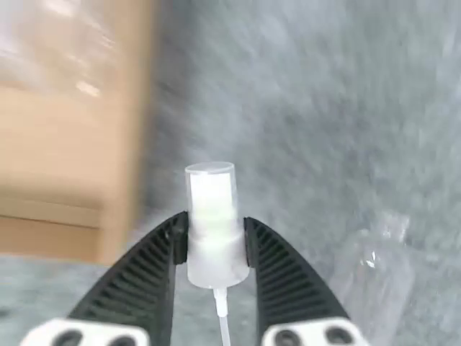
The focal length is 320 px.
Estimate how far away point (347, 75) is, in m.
0.190
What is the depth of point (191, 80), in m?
0.181
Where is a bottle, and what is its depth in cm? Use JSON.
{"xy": [372, 281], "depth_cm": 20.7}
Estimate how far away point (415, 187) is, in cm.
20.2
